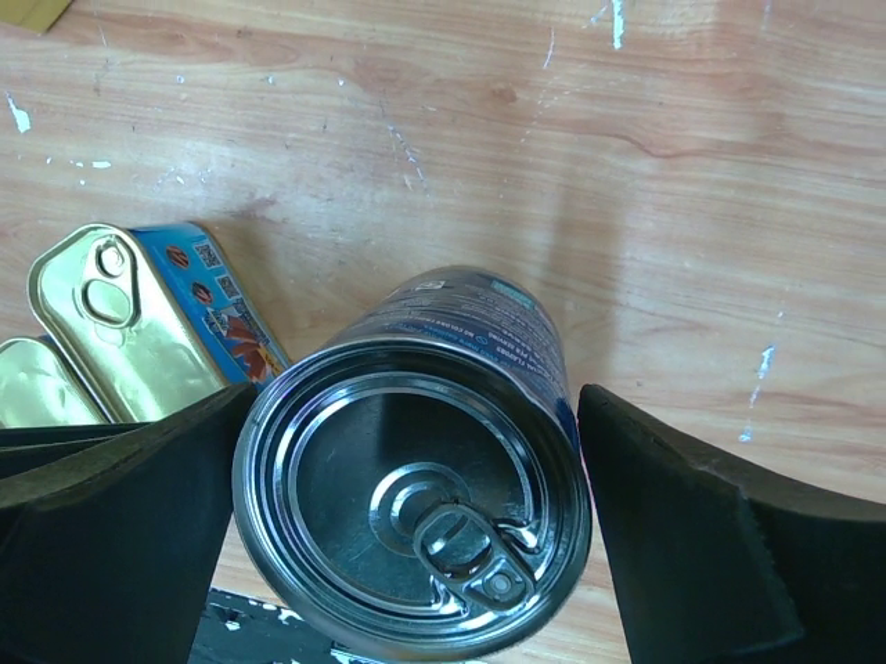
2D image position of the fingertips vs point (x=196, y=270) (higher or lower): lower
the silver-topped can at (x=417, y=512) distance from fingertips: 3.2 cm
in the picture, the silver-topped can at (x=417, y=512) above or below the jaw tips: below
